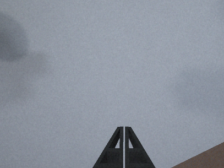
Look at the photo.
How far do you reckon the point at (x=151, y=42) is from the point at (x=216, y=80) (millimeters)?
around 119 mm
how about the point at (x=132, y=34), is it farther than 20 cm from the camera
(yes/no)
yes
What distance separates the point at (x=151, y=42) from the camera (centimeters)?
around 27.3 cm
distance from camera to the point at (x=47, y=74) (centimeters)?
around 31.5 cm
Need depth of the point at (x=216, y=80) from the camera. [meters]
around 0.296 m
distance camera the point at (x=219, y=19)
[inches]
around 9.8 in
